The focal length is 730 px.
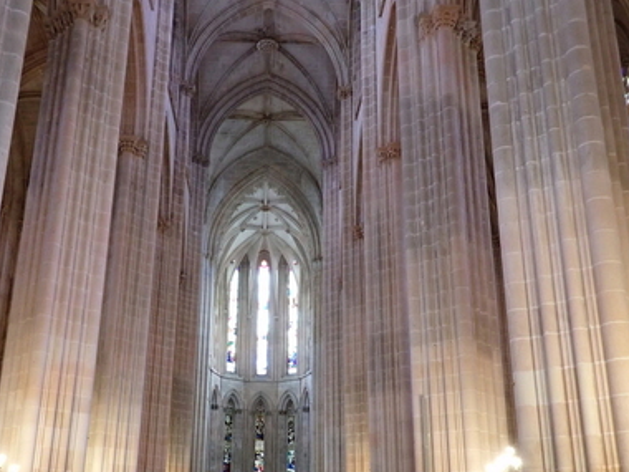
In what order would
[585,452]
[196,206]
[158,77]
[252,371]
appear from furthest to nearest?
1. [252,371]
2. [196,206]
3. [158,77]
4. [585,452]

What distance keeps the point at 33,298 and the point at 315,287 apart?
30.0 metres

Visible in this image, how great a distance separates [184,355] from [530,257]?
80.2 ft

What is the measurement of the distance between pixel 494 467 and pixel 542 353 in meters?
4.07

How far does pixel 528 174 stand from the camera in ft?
30.8

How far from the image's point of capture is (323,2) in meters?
31.0

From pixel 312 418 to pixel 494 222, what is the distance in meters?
20.7

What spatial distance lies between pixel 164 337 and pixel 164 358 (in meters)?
1.02

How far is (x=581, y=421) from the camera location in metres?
8.07

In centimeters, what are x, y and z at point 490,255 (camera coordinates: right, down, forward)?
(331, 39, 1402)

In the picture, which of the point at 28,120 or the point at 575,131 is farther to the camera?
the point at 28,120

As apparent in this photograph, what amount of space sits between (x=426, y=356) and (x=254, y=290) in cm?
3790

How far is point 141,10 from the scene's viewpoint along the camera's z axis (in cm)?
2006

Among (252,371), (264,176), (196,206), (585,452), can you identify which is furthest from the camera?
(252,371)

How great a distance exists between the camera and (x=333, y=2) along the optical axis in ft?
102

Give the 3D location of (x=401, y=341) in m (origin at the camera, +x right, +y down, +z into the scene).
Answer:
(2.28, 2.80, 19.29)

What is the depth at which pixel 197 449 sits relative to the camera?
126ft

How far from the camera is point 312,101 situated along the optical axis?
35551mm

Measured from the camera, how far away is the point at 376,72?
898 inches

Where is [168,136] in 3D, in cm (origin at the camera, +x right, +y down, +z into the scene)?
(-548, -370, 2719)

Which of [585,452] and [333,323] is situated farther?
[333,323]

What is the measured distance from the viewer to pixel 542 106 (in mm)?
9512

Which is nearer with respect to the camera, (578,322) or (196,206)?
(578,322)
